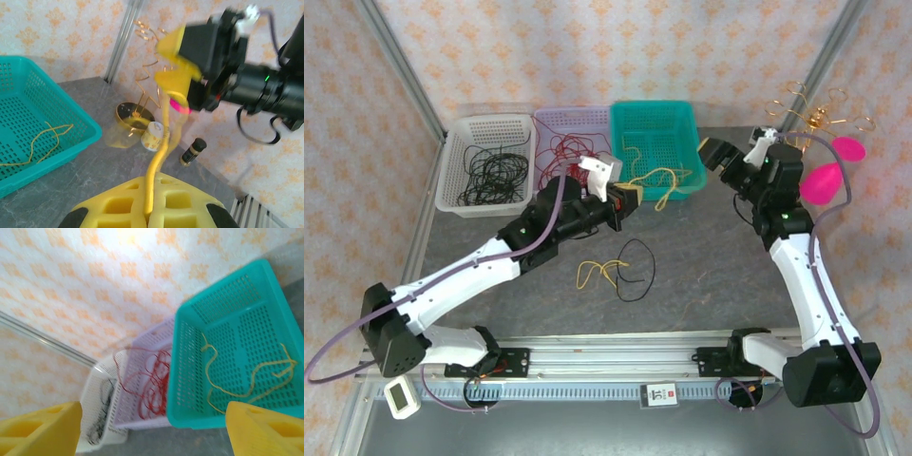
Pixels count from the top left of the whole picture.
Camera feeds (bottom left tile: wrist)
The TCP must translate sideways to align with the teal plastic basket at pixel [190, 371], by 91 mm to the right.
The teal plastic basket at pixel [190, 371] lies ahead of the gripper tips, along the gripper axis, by 317 mm.
